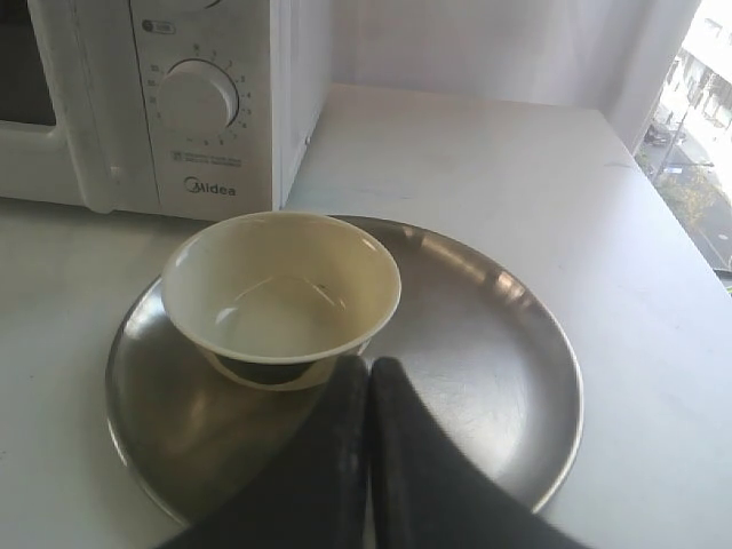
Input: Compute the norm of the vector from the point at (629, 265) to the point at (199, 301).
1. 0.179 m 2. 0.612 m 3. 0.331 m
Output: 3
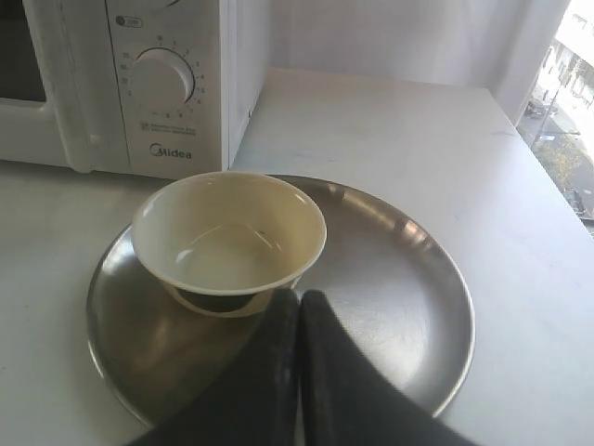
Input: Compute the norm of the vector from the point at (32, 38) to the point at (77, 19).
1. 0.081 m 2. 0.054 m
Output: 2
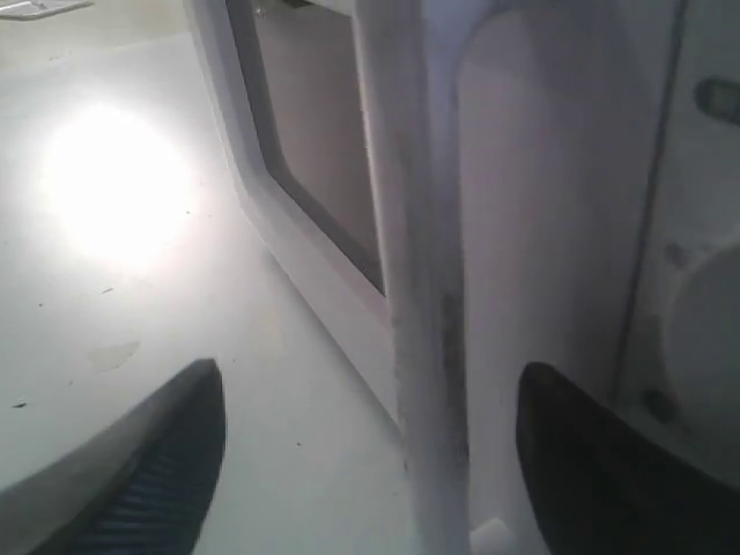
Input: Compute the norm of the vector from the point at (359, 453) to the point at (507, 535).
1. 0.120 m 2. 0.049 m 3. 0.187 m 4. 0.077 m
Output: 1
